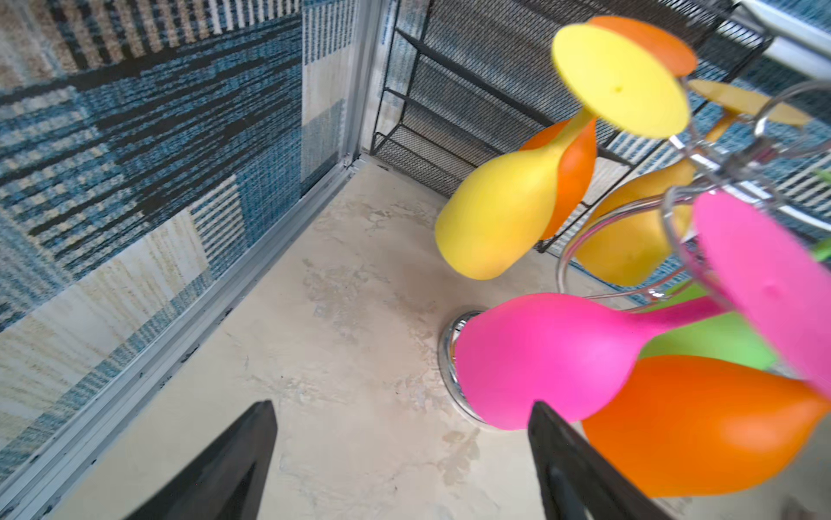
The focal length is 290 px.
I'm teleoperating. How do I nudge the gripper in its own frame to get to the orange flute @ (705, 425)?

right 0.176 metres, then down 0.071 metres, then forward 0.045 metres

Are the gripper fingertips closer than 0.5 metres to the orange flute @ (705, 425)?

yes

